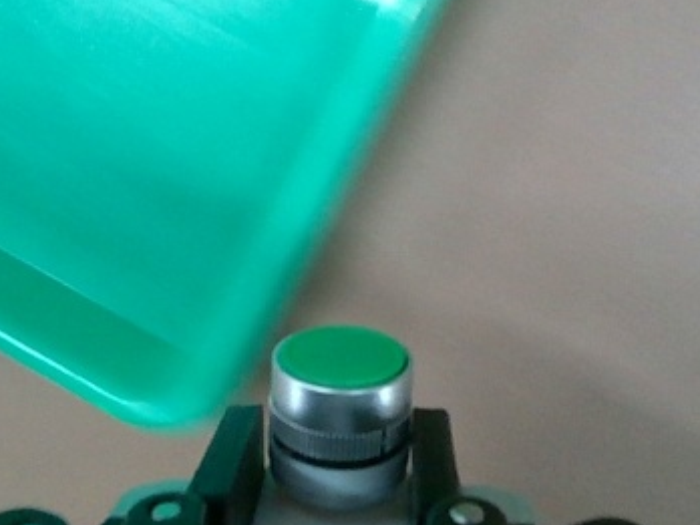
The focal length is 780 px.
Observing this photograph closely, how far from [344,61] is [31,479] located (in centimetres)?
19.6

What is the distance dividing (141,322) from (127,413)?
0.033 meters

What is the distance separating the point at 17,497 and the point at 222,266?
0.412ft

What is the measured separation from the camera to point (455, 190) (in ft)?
0.829

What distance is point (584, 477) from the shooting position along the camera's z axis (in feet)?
0.882

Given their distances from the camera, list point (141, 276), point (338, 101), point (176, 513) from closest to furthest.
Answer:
point (176, 513) → point (338, 101) → point (141, 276)

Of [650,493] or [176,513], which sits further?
[650,493]

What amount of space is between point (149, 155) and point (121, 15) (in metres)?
0.048

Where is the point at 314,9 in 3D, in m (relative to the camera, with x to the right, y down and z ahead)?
(-0.011, -0.081, 0.245)

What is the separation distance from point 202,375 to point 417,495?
0.448ft

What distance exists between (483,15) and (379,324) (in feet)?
0.354

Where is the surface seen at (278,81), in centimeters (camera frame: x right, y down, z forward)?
(-2.3, -5.9, 25.2)

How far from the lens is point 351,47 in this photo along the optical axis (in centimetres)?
24.4

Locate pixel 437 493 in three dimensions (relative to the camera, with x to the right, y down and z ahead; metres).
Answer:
(0.014, 0.038, 0.131)

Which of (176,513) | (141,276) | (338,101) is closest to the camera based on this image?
(176,513)

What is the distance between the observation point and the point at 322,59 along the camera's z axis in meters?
0.247

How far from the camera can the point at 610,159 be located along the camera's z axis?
9.54 inches

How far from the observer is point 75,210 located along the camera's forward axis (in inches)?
10.83

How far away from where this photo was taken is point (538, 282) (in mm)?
255

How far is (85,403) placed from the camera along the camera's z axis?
294 millimetres

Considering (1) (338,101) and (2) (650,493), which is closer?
(1) (338,101)

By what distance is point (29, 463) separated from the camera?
0.303 metres

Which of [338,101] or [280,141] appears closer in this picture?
[338,101]
